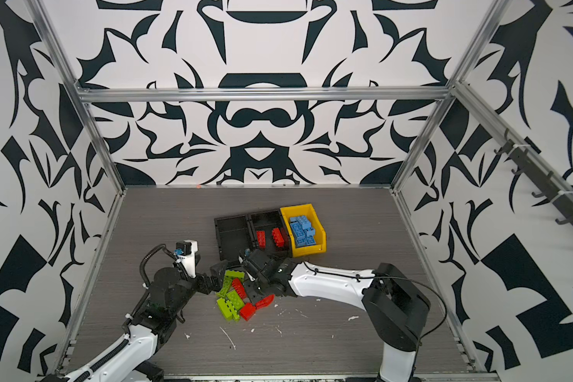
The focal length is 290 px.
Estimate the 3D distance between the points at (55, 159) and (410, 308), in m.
0.983
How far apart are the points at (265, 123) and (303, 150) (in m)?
0.194
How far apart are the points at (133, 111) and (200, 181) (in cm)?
37.9
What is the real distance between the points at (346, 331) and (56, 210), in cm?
93.6
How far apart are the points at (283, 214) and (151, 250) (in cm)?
57.7
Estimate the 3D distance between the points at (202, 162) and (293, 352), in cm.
77.0
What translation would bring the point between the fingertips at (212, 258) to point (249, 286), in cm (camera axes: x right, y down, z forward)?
10.5, 7.5, -1.8
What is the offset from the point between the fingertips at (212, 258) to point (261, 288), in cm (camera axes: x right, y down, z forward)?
13.6, 6.8, -6.6
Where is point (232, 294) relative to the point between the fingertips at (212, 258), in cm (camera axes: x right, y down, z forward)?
5.4, 12.6, 9.6
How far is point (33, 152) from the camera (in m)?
0.777
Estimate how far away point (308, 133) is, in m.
1.098
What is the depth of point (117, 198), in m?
1.269
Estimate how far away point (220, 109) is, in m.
1.023
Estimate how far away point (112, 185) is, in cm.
124.2
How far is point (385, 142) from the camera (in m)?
1.135
